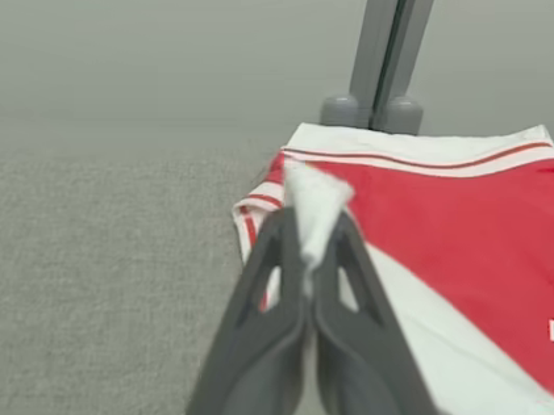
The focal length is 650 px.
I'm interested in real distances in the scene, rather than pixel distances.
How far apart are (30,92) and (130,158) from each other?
344 mm

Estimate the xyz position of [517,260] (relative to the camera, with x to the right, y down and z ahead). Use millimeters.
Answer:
(112, 25, 293)

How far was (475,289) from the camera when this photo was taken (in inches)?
10.92

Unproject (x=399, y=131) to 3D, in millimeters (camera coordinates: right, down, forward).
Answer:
(133, -82, 690)

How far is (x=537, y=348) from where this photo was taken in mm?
254

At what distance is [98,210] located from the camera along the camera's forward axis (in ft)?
1.025

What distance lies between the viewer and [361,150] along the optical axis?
0.358 meters

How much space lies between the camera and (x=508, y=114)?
689mm

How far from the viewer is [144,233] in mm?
301

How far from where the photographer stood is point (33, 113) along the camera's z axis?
660 millimetres

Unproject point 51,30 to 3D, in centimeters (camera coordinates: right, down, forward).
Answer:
(-20.6, -16.4, 60.3)

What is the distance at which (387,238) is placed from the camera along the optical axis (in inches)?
11.84

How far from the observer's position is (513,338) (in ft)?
0.840
